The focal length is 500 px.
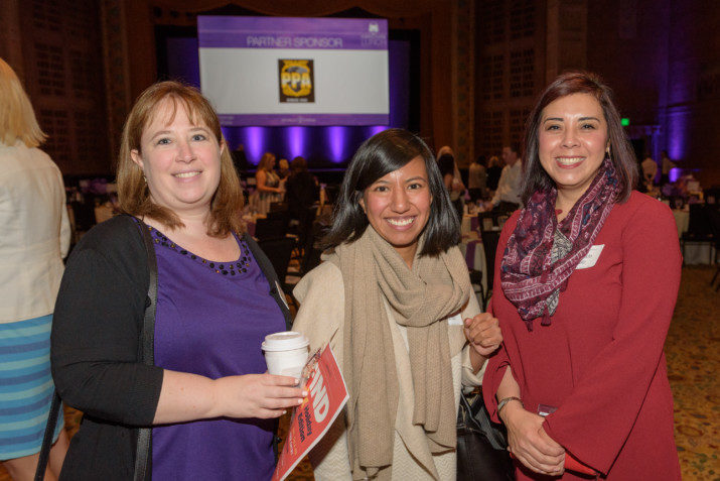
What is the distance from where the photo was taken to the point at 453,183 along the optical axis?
6.83 meters

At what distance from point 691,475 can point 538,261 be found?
228 cm

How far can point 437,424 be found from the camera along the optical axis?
1573 millimetres

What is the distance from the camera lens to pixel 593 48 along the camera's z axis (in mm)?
13281

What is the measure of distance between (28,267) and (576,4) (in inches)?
501

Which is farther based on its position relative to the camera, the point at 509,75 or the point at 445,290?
the point at 509,75

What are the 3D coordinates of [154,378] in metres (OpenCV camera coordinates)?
(-0.44, 0.29, 1.07)

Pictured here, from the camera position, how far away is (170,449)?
1218 millimetres

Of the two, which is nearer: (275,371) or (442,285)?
(275,371)

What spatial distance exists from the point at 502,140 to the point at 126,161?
13641 mm

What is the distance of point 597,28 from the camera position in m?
13.2

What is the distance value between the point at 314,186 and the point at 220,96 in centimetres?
643

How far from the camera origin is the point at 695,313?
5.73 meters

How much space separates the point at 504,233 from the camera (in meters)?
1.76

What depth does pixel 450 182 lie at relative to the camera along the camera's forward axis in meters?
6.34

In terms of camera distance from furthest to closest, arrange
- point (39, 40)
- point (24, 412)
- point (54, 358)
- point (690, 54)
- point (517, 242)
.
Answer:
1. point (690, 54)
2. point (39, 40)
3. point (24, 412)
4. point (517, 242)
5. point (54, 358)

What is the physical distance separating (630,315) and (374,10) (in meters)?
13.5

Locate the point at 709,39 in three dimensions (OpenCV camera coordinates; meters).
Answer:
(8.95, -5.13, 12.81)

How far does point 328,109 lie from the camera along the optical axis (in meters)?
14.0

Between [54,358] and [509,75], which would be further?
[509,75]

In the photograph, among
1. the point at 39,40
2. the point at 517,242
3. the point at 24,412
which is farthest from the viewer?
the point at 39,40

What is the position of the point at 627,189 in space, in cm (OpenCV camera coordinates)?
(77, -15, 144)

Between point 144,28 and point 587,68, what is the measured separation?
11.3 m
